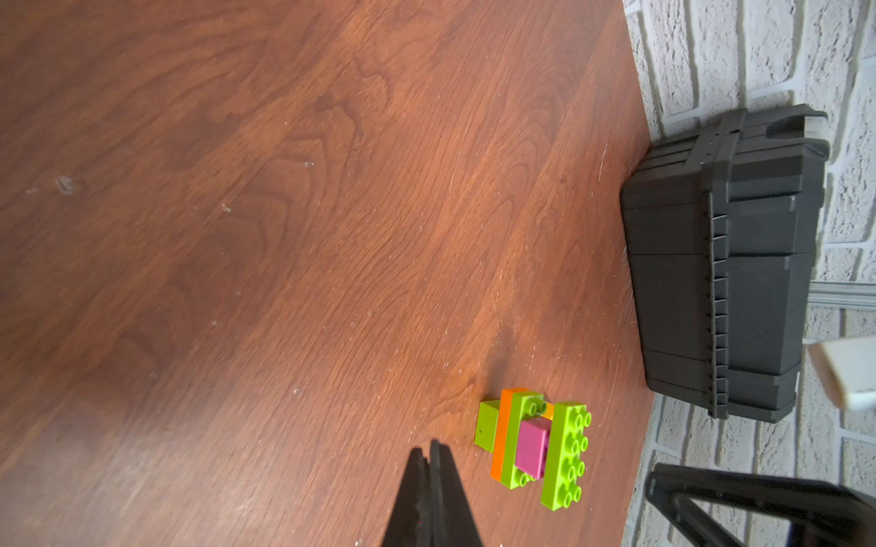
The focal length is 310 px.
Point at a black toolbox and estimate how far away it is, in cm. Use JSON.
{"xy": [722, 196], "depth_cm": 34.8}
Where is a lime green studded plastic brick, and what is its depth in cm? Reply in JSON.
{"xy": [488, 413], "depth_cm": 24.7}
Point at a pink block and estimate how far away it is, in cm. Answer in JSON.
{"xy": [530, 462], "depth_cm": 21.4}
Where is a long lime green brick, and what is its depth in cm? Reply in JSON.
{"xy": [567, 445], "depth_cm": 20.3}
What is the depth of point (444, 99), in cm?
21.3
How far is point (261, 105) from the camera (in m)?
0.141
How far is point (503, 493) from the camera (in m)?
0.284
